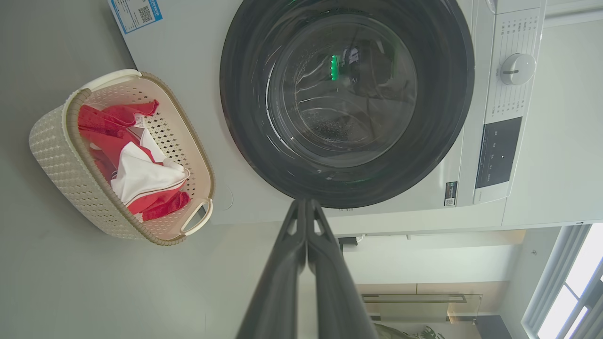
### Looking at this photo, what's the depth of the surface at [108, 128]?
39.2 cm.

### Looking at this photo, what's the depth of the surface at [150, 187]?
37.3 cm.

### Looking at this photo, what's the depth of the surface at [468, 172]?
41.3 cm.

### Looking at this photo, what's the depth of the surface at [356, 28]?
39.3 cm.

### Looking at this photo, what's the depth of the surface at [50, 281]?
33.6 cm.

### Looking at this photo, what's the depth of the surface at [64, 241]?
36.3 cm.

